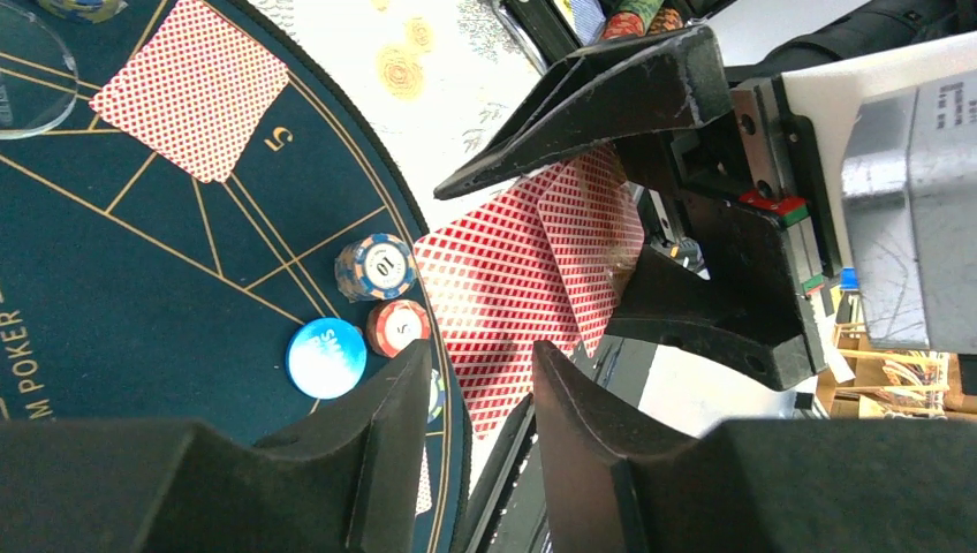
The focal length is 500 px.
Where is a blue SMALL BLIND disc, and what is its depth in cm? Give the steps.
Location: (327, 348)
Endpoints: (286, 358), (365, 358)
Span in the image = 365 - 286 = 79 px
Physical span ≈ 4.8 cm
Distance = focal length · physical span / span in the image = 500 · 4.8 / 79 = 30.4 cm
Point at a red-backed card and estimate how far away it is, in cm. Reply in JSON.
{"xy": [195, 89], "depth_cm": 27.5}
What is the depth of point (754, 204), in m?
0.145
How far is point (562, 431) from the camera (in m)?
0.087
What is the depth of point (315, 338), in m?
0.302
